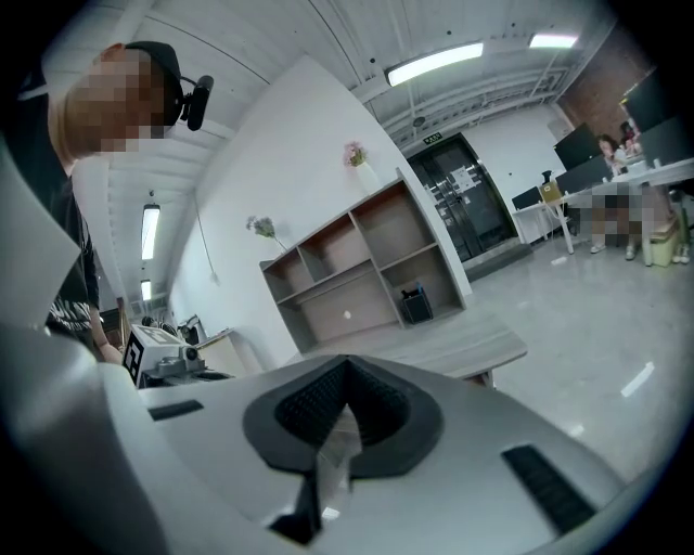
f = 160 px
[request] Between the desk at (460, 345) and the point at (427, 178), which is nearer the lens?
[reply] The desk at (460, 345)
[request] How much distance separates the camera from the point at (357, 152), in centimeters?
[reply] ~57.2 centimeters
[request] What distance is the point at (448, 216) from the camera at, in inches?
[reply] ~93.3 inches
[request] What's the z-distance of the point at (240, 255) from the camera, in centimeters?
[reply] ~109.3 centimeters
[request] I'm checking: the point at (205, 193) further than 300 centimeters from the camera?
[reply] No
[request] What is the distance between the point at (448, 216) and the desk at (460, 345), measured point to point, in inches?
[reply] ~106.4 inches
